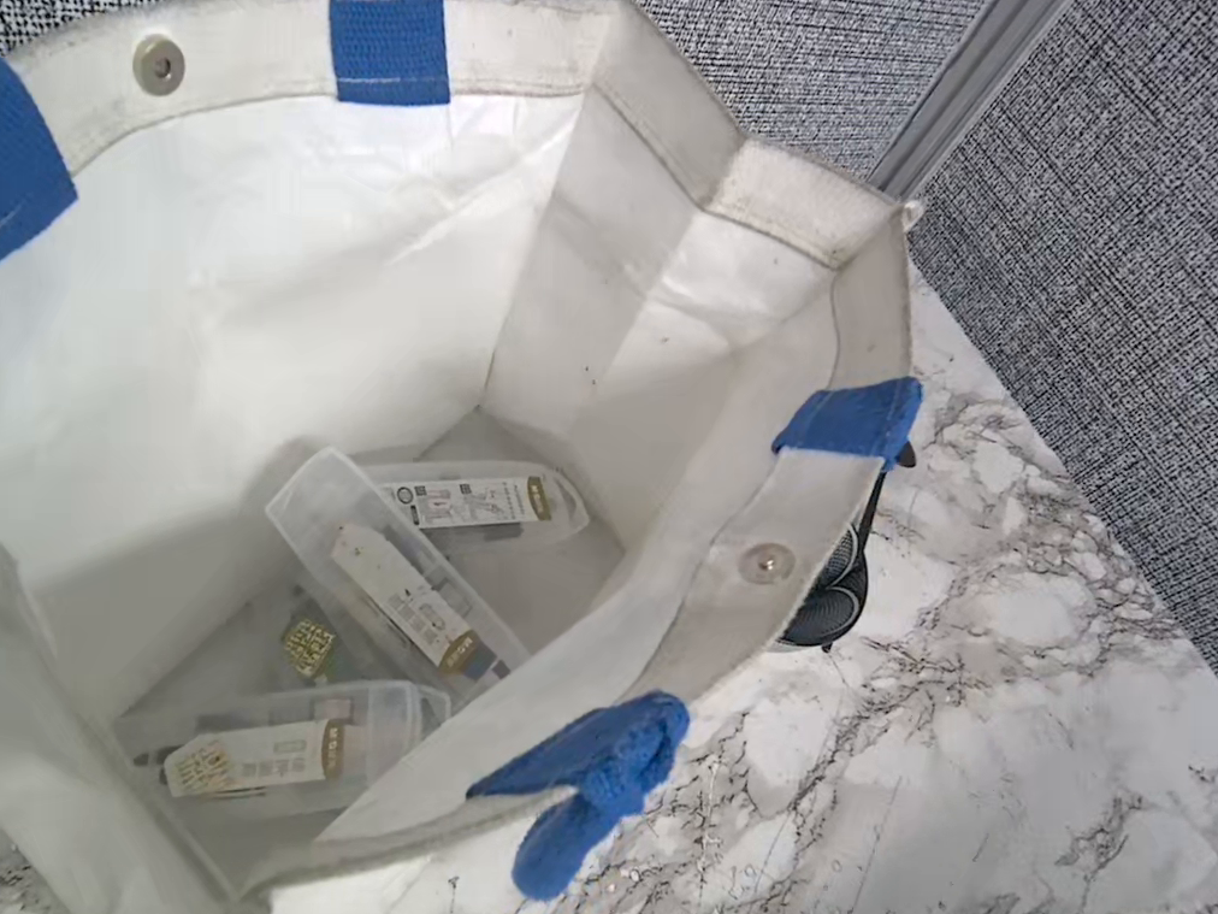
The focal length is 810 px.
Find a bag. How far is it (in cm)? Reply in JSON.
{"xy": [370, 214], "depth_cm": 30.0}
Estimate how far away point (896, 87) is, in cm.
69.3
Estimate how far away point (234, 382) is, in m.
0.323
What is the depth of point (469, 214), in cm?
31.9
